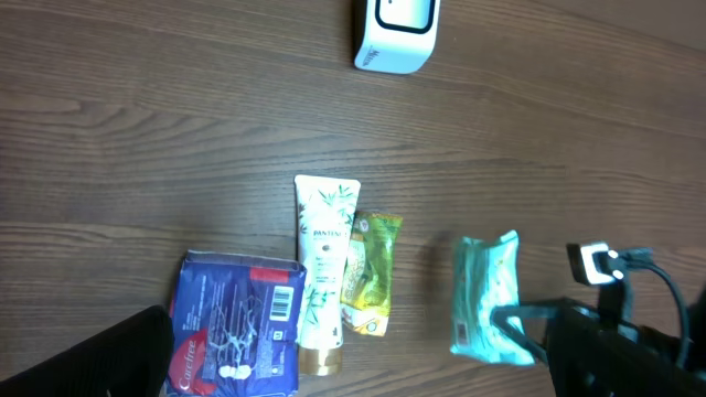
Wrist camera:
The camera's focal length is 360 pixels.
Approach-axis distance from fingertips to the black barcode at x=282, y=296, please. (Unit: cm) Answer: 20.3 cm
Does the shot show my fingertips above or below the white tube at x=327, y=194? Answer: below
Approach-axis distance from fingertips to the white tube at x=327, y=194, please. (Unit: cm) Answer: 30.2 cm
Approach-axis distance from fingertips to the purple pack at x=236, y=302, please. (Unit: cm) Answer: 18.8 cm
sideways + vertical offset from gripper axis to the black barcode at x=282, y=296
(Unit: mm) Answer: left by 70 mm / down by 166 mm
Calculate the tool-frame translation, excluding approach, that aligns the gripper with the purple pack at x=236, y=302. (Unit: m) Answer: left by 0.111 m / down by 0.162 m
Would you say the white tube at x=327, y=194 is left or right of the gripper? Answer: left
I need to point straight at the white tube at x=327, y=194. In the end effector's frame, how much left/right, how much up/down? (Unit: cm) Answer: left by 3.2 cm / down by 10.4 cm
